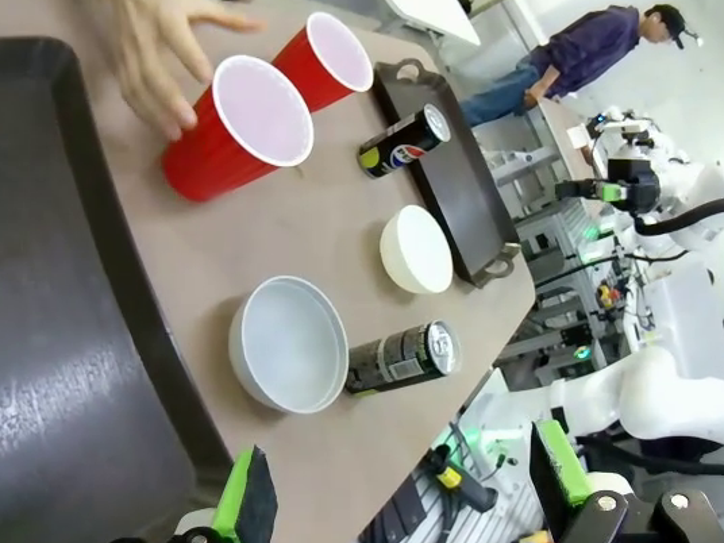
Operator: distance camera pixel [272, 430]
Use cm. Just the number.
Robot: 41.0
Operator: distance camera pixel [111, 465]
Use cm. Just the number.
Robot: 28.4
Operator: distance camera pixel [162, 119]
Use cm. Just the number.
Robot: 34.2
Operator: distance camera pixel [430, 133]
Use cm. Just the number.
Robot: 56.3
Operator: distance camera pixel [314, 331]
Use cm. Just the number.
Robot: 44.2
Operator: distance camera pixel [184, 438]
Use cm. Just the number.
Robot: 33.6
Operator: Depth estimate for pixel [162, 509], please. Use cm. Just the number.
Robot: 30.3
